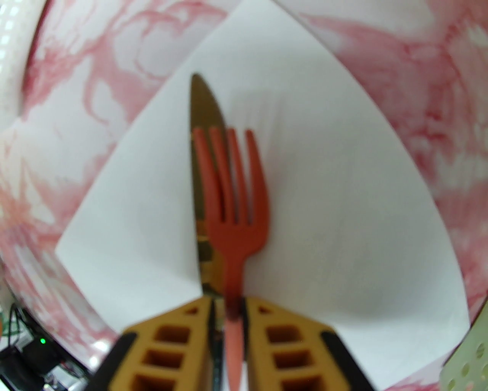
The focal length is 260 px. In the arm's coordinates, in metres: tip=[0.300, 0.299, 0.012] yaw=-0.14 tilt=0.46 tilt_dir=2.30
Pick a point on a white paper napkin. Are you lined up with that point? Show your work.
White paper napkin: at (358, 256)
Spot straight below the gripper: (237, 306)
Error right in the picture ≈ 0.044 m
Error up in the picture ≈ 0.024 m
Picture right, in the arm's axes = (cos(yaw), sin(yaw)) = (cos(-0.14), sin(-0.14)) = (0.990, -0.140)
Picture up, in the arm's axes = (-sin(yaw), cos(yaw)) = (0.140, 0.990)
Move = error right · picture right + error up · picture up = 0.044 · (0.990, -0.140) + 0.024 · (0.140, 0.990) = (0.047, 0.018) m
Goal = tip + move = (0.300, 0.299) + (0.047, 0.018) = (0.347, 0.317) m
Distance to move = √(0.047² + 0.018²) = 0.050 m
Lined up (within 0.02 m)? 0.050 ≥ 0.02, so no
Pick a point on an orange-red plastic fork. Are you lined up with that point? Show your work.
Orange-red plastic fork: at (238, 223)
Spot straight below the gripper: (237, 306)
Error right in the picture ≈ -0.001 m
Error up in the picture ≈ 0.035 m
Picture right, in the arm's axes = (cos(yaw), sin(yaw)) = (cos(-0.14), sin(-0.14)) = (0.990, -0.140)
Picture up, in the arm's axes = (-sin(yaw), cos(yaw)) = (0.140, 0.990)
Move = error right · picture right + error up · picture up = -0.001 · (0.990, -0.140) + 0.035 · (0.140, 0.990) = (0.004, 0.035) m
Goal = tip + move = (0.300, 0.299) + (0.004, 0.035) = (0.304, 0.334) m
Distance to move = √(0.004² + 0.035²) = 0.035 m
Lined up (within 0.02 m)? 0.035 ≥ 0.02, so no
